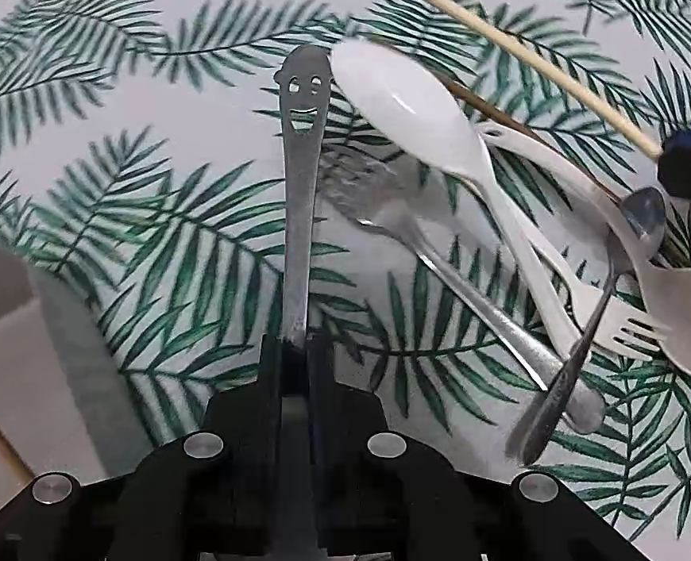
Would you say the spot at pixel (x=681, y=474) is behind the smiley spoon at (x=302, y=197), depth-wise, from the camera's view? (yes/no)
yes
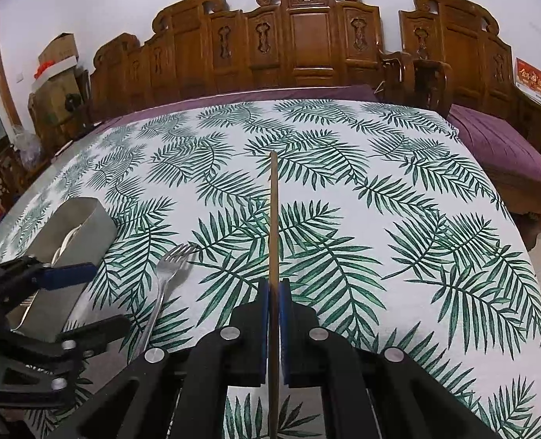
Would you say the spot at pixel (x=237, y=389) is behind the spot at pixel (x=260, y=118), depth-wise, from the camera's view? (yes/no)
no
